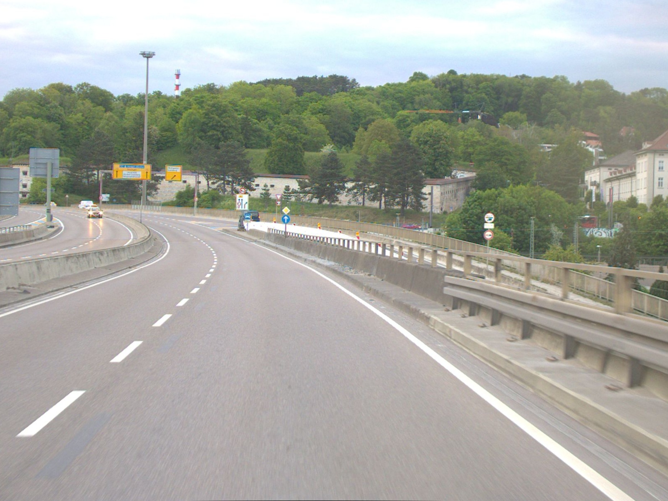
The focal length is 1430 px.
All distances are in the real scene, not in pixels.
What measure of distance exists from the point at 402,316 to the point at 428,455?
15.3m

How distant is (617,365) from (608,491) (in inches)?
200

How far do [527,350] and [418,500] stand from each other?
8.40m

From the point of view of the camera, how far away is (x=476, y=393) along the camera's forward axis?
534 inches

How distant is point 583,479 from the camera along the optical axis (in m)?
8.83

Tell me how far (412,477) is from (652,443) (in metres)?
1.75

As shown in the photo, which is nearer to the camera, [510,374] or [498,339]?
[510,374]

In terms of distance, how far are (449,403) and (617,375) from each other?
5.81 ft

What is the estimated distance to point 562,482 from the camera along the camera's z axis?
8763 mm

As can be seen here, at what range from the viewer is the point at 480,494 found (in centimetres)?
834

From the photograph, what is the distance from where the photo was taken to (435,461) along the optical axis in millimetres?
9553

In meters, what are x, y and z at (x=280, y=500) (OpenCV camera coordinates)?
(-0.30, 1.41, 8.09)

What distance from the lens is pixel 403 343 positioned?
63.2 ft

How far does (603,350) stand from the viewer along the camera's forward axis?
46.2 feet

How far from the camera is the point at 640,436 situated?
981cm

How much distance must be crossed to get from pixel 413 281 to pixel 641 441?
23857 millimetres

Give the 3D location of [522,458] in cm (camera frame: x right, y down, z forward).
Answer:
(128, 140, 973)

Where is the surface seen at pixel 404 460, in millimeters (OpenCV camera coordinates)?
(466, 1384, 9514)

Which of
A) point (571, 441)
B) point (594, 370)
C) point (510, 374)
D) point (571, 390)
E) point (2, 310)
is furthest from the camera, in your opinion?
point (2, 310)

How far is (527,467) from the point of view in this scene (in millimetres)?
9233

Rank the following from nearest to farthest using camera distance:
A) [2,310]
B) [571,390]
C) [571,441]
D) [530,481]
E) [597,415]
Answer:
[530,481]
[571,441]
[597,415]
[571,390]
[2,310]

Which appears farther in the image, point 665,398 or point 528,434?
point 665,398

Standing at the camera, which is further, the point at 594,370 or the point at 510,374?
the point at 510,374
